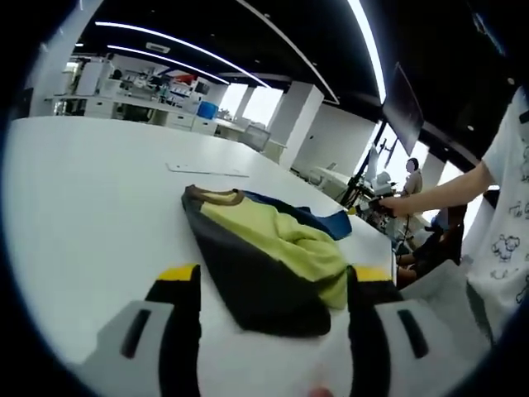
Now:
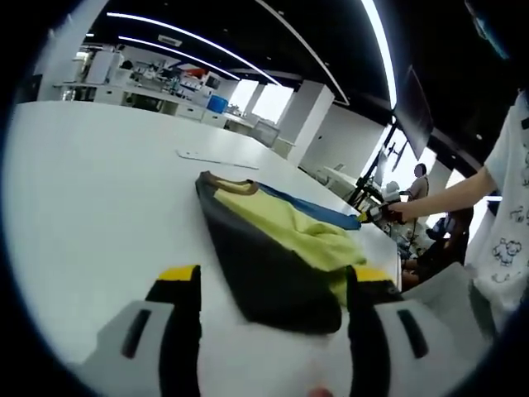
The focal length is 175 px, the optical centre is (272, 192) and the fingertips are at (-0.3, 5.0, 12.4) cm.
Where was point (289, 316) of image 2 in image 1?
[280, 324]
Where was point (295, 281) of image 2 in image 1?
[283, 290]
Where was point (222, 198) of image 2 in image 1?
[208, 211]
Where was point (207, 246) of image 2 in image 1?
[196, 257]
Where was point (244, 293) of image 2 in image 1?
[235, 303]
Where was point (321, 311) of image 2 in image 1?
[310, 317]
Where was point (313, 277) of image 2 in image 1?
[301, 285]
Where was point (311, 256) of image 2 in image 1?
[297, 266]
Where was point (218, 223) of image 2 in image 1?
[205, 237]
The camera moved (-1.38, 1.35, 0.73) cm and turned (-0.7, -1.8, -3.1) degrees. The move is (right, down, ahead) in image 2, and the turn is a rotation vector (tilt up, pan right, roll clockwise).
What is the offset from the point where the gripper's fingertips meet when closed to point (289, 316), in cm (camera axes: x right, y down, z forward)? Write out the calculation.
Match in image 1: (280, 324)
Lens distortion: too large to triangulate
Depth ≈ 14.8 cm
Right of the camera ≈ 1.8 cm
Down from the camera ≈ 13.0 cm
From the fingertips = (right, down, depth) − fingertips = (1.8, 13.0, 14.8) − (-0.3, 5.0, 12.4) = (2.1, 8.0, 2.4) cm
Between the fingers? no
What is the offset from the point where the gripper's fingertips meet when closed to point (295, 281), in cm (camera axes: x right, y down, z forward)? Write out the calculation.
Match in image 1: (283, 290)
Lens distortion: too large to triangulate
Depth ≈ 17.7 cm
Right of the camera ≈ 2.6 cm
Down from the camera ≈ 10.0 cm
From the fingertips = (right, down, depth) − fingertips = (2.6, 10.0, 17.7) − (-0.3, 5.0, 12.4) = (2.9, 5.0, 5.3) cm
Between the fingers? no
